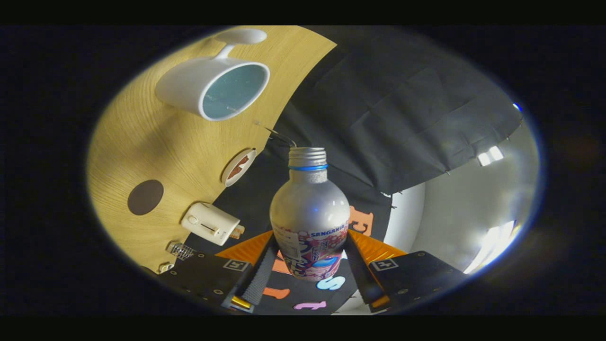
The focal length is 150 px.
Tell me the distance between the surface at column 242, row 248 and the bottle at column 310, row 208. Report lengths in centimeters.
6.7 centimeters
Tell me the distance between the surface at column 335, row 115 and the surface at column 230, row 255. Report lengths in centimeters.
80.4 centimeters
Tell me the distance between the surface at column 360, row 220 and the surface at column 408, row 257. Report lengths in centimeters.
106.7 centimeters
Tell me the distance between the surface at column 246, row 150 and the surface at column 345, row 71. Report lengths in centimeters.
57.7 centimeters
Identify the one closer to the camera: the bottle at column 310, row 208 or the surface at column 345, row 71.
the bottle at column 310, row 208
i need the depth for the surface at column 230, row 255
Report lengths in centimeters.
9.0 centimeters
